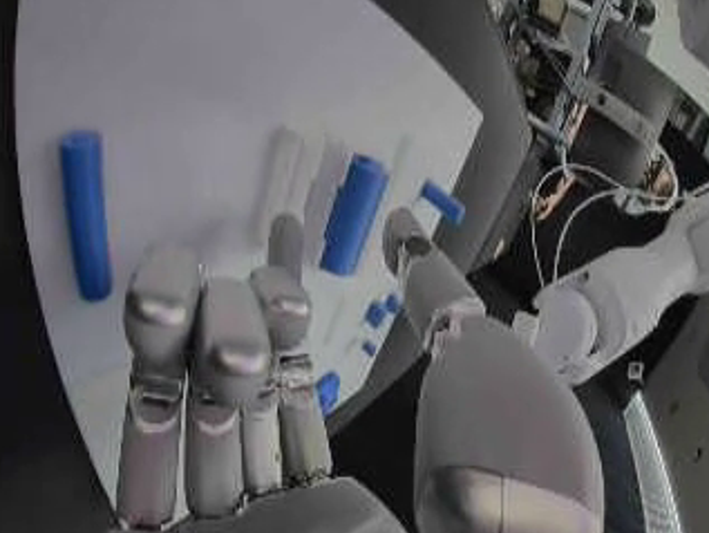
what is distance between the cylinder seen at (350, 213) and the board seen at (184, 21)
12.0 centimetres

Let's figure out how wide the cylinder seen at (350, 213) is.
2.7 centimetres

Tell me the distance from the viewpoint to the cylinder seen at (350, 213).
17.6 centimetres

